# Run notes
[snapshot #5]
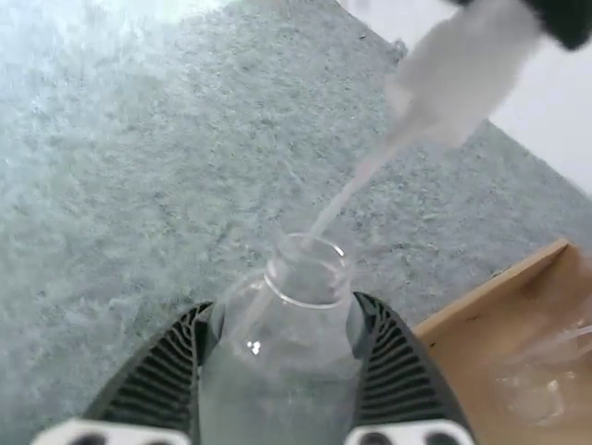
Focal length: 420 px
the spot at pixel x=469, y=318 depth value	10.1 inches
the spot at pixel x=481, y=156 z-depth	16.0 inches
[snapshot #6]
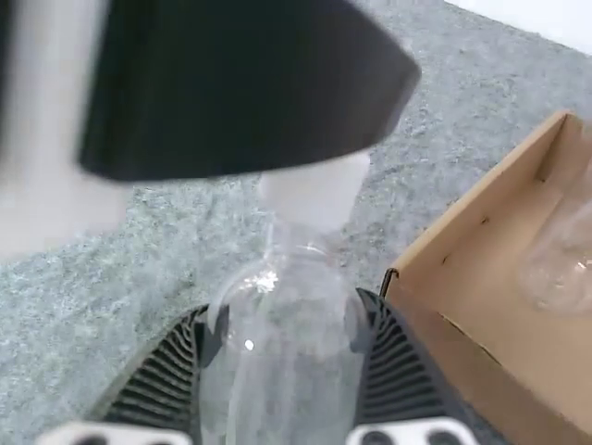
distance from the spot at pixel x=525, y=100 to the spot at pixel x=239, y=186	9.3 inches
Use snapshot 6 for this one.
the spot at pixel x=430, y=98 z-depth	13.0 inches
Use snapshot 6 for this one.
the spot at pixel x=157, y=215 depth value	10.2 inches
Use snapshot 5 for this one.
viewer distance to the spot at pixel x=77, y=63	13.6 inches
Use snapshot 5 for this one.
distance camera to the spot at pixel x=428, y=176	14.3 inches
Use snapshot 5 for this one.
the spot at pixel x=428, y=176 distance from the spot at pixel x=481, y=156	3.2 inches
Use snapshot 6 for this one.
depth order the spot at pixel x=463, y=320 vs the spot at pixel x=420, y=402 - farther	the spot at pixel x=463, y=320
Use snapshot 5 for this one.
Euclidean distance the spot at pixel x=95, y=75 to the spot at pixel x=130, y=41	2.6 inches
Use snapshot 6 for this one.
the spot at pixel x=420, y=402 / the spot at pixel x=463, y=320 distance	5.8 inches
